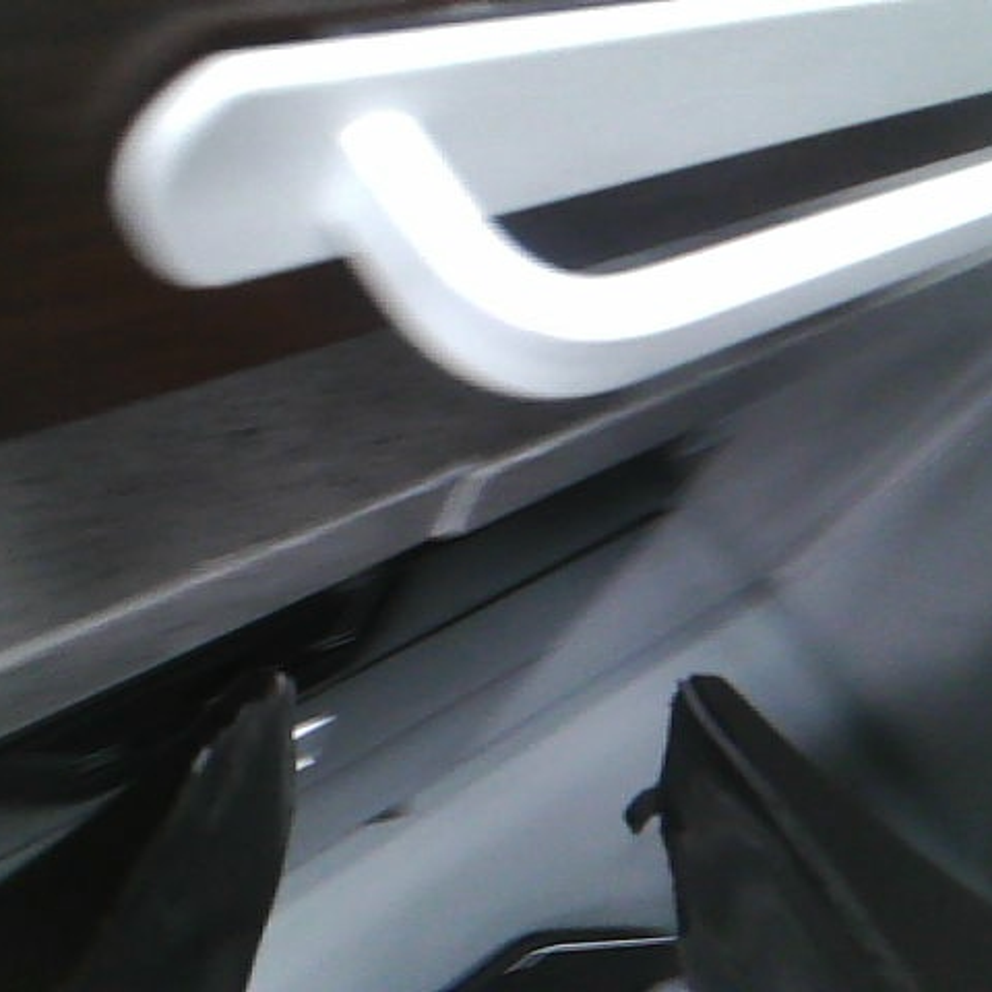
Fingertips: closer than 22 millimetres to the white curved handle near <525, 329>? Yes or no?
No
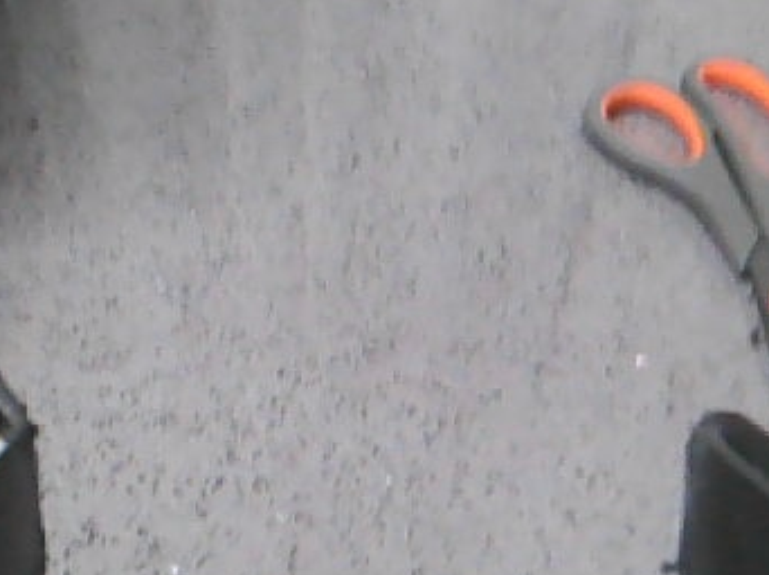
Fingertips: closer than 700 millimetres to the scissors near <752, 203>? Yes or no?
Yes
